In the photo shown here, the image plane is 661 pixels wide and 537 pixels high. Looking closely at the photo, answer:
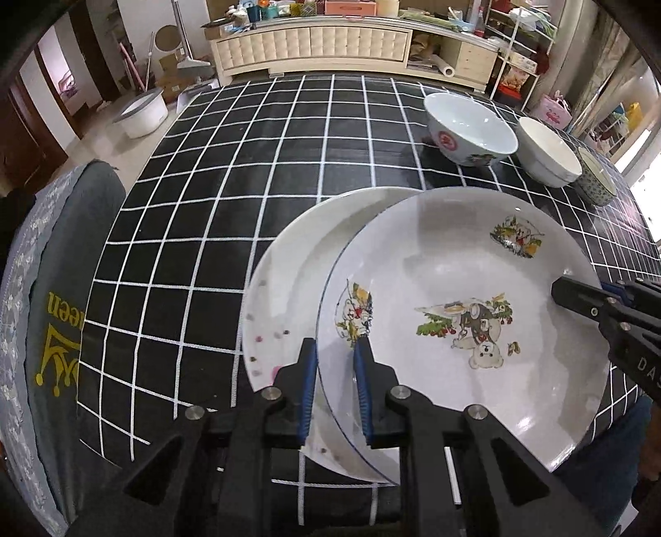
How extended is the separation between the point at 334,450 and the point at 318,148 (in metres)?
0.28

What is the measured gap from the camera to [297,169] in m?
0.24

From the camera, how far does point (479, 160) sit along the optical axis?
209 mm

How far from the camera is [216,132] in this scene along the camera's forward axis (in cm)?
27.7

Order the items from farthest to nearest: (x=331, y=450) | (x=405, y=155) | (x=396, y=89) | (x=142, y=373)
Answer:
(x=396, y=89) → (x=405, y=155) → (x=142, y=373) → (x=331, y=450)

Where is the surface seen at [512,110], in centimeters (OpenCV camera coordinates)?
(36.6, -34.6, 33.7)

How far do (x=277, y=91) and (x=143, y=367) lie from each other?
0.42 metres

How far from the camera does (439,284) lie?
14.6 cm

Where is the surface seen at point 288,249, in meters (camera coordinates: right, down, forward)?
(-0.029, -0.018, 0.158)

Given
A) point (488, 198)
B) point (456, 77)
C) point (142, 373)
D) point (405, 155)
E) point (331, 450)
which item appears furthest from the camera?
point (456, 77)

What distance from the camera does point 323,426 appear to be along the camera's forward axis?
11.6cm

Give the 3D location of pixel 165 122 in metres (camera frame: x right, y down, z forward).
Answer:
(-1.020, -0.931, 1.052)

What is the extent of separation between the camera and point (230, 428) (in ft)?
0.21

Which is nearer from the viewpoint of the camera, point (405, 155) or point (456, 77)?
point (405, 155)

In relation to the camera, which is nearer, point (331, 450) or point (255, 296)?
point (331, 450)

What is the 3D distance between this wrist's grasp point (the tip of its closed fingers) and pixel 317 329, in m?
0.02

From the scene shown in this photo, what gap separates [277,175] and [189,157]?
0.14 m

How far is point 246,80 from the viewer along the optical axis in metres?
1.20

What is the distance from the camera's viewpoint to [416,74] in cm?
114.1

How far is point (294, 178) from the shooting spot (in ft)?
0.77

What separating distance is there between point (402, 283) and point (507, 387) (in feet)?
0.31

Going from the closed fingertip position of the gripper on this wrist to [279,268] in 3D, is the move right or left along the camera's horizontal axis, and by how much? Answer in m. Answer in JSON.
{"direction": "left", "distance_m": 0.034}

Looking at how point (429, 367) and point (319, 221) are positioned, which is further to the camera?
point (319, 221)

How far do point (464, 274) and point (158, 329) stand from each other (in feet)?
0.78

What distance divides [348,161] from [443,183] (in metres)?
0.10

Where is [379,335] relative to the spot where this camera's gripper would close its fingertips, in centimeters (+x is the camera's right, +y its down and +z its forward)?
(2.5, -0.3, 0.4)

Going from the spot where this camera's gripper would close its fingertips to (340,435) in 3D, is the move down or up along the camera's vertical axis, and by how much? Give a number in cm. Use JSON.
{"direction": "down", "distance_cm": 4.7}
